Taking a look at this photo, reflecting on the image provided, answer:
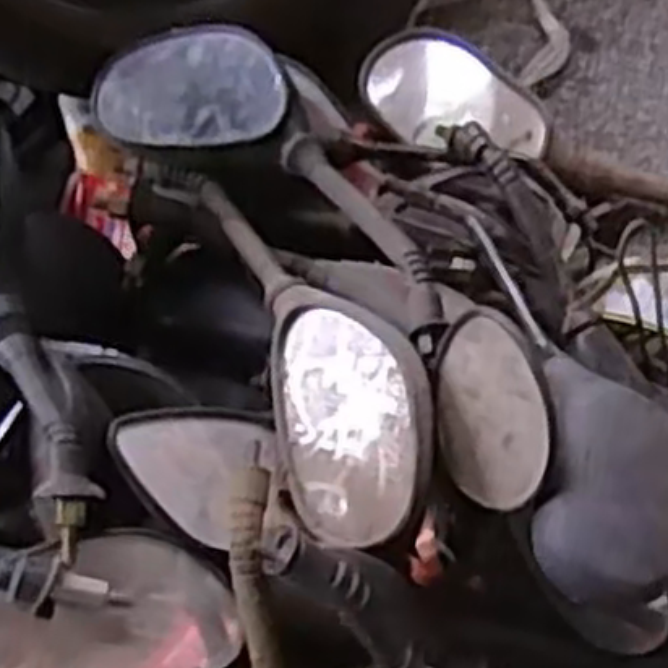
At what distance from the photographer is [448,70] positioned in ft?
3.367

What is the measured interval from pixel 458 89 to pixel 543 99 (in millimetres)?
178

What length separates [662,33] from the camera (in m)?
0.840

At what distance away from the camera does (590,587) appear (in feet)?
1.849

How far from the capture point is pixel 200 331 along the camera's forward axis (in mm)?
757

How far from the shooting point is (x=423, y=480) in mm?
597

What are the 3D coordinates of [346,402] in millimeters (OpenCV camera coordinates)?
(8, 39, 632)

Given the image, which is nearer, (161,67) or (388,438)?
(388,438)

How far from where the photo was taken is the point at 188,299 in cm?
76.4

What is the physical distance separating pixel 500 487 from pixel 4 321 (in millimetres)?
283

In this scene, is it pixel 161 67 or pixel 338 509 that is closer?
pixel 338 509

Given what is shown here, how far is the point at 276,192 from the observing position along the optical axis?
0.763m

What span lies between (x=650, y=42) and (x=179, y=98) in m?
0.344

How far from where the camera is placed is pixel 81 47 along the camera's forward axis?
2.567 ft

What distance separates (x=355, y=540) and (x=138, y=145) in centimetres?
29.7

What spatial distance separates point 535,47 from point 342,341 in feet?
1.086

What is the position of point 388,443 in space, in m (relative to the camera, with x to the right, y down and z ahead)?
(0.030, 0.059, 0.611)

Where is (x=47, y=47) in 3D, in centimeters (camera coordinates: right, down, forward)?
(-17.3, -17.3, 78.3)

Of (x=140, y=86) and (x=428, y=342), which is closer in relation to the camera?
(x=428, y=342)

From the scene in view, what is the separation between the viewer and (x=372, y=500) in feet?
2.012

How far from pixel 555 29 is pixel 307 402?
0.375 m
